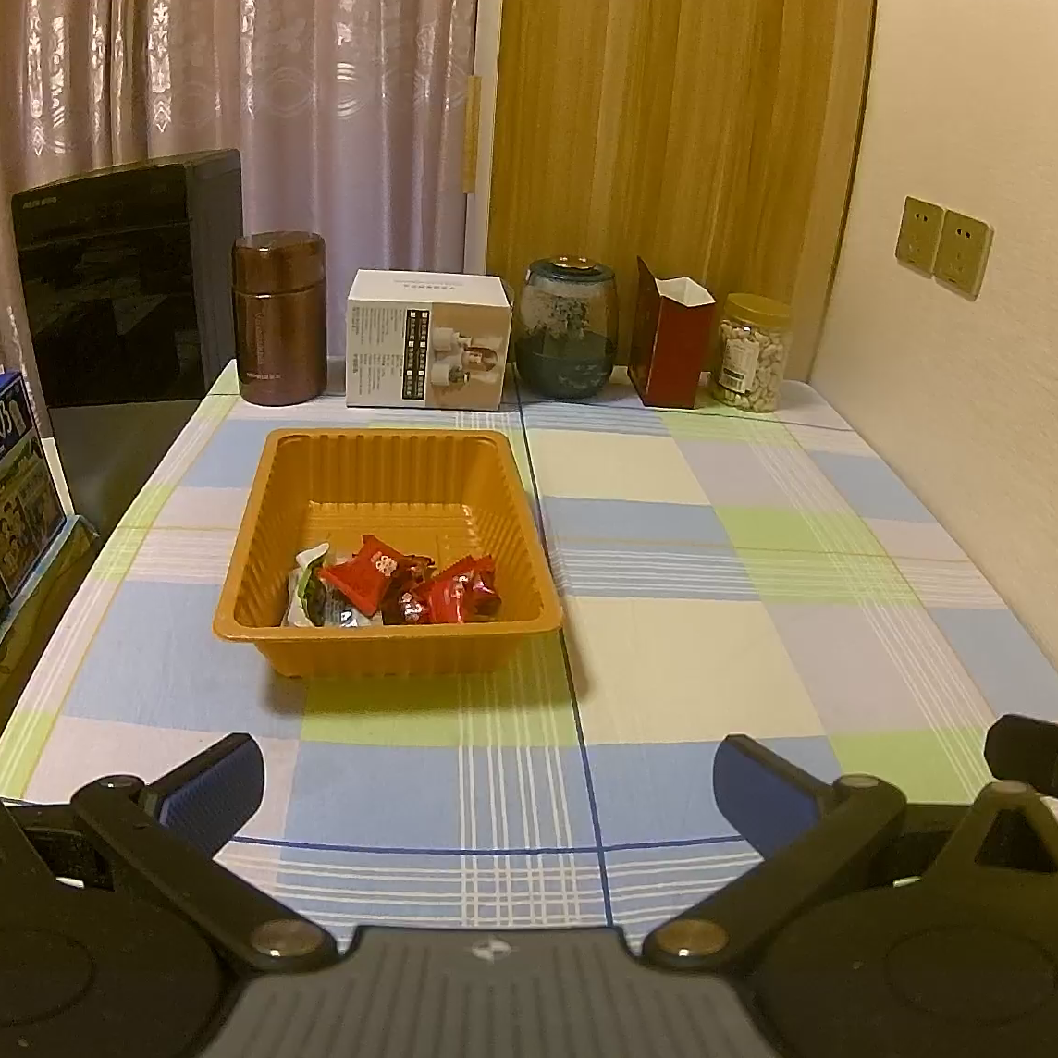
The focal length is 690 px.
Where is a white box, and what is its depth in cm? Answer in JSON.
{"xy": [427, 335], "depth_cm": 73.2}
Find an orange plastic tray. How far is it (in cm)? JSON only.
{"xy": [443, 494], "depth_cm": 62.5}
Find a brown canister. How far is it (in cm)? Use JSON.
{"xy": [278, 276], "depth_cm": 69.3}
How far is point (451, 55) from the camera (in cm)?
127.2
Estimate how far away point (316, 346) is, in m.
0.770
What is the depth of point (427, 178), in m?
1.470
